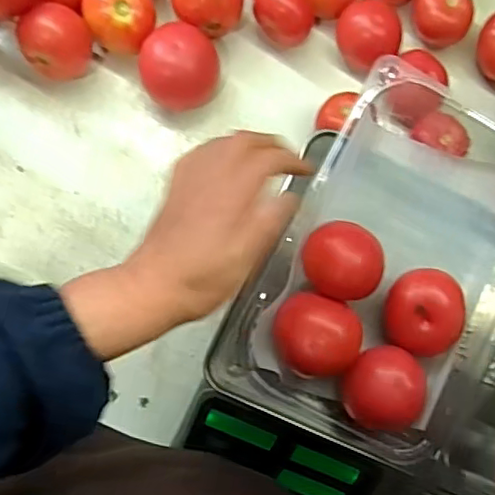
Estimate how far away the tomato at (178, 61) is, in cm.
59.2
